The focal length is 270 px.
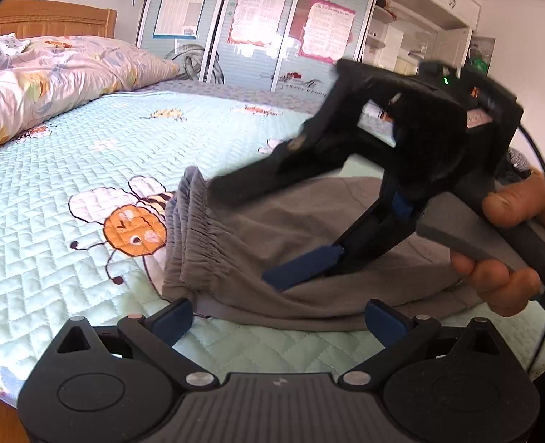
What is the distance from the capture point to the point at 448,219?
0.372 ft

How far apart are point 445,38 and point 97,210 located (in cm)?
371.3

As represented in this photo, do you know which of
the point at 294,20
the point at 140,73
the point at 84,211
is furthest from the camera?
the point at 294,20

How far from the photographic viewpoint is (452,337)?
72mm

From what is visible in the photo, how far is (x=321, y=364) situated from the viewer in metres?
0.136

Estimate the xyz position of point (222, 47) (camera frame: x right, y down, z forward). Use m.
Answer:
(-0.467, -1.623, 2.067)

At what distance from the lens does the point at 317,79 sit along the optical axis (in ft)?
7.462

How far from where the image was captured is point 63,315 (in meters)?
0.117

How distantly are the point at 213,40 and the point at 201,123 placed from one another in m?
2.101

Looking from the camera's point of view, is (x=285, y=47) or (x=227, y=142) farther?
(x=285, y=47)

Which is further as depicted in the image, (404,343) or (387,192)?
(387,192)

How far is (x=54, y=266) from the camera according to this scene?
144 mm

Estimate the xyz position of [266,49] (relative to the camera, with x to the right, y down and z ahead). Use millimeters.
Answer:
(-64, -1594, 2111)

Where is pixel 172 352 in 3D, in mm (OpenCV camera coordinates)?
(-30, 39, 70)

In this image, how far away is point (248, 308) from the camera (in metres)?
0.153

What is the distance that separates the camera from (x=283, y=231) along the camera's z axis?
0.220m

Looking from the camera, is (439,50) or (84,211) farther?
(439,50)

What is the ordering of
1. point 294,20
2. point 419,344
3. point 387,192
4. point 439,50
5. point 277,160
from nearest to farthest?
point 419,344 → point 277,160 → point 387,192 → point 294,20 → point 439,50

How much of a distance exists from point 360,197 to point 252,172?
0.269 meters

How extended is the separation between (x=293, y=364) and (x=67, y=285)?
6.09 inches

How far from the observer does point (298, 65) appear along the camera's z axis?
2198mm

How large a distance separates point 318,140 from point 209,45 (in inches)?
102.16

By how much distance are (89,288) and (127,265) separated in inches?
1.34
